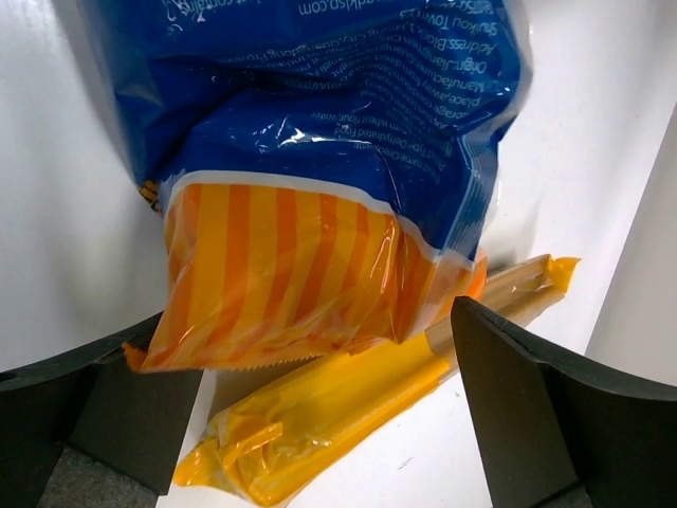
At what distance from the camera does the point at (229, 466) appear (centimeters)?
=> Maybe 18 cm.
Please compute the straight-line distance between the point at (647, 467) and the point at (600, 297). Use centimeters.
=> Looks like 56 cm.
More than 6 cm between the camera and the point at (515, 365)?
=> Yep
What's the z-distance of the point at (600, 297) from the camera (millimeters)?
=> The point at (600, 297) sits about 534 mm away.
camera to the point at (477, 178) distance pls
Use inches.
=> The point at (477, 178) sits about 4 in away.
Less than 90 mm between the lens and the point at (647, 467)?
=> Yep
